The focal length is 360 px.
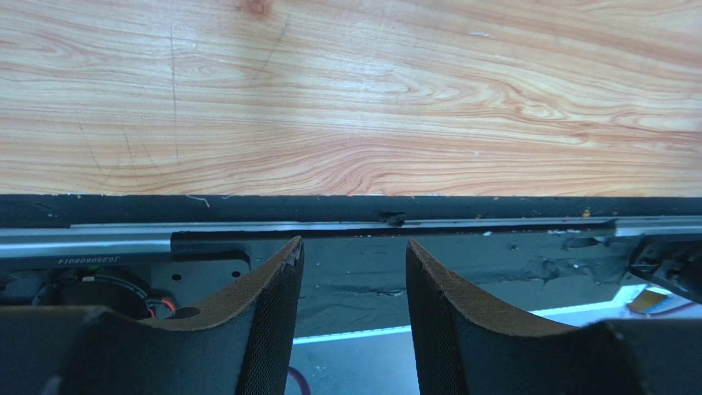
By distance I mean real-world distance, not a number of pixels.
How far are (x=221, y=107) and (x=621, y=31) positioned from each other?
26.6 centimetres

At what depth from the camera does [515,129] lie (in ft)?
0.862

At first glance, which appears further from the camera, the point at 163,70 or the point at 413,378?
the point at 413,378

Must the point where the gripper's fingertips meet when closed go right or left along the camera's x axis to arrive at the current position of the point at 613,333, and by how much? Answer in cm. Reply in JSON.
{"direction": "right", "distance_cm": 2.5}

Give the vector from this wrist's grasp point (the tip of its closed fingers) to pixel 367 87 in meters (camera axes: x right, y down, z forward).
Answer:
(0.008, -0.088, 0.068)

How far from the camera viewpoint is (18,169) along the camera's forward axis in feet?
0.642

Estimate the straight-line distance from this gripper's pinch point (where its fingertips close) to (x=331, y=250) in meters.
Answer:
0.140

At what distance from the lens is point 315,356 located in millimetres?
358

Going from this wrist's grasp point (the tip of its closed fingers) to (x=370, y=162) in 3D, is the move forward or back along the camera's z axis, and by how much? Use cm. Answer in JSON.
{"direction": "forward", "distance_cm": 10.0}

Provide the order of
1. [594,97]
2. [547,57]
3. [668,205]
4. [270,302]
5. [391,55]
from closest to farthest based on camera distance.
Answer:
[270,302] < [391,55] < [547,57] < [594,97] < [668,205]

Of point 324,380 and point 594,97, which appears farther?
point 324,380

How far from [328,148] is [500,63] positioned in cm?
12.5

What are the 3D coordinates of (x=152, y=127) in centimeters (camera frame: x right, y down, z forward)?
(-11.5, -4.2, 20.1)

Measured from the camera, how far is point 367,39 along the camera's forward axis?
0.661 ft

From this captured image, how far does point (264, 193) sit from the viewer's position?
24.2 centimetres

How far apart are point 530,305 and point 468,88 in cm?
27.9

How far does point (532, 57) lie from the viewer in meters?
0.234

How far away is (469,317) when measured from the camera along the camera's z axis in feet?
0.236

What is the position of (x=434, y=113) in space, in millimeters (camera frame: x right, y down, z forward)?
(53, -59, 240)

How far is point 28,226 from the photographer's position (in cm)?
23.1

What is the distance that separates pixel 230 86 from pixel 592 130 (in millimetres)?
272

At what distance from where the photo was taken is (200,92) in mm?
196

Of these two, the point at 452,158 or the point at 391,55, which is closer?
the point at 391,55

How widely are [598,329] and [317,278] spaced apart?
0.273 meters

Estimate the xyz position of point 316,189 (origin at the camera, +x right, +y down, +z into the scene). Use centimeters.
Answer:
(-2.8, -0.8, 25.0)

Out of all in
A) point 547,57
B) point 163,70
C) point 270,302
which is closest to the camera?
point 270,302

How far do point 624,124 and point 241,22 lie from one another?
0.298 meters
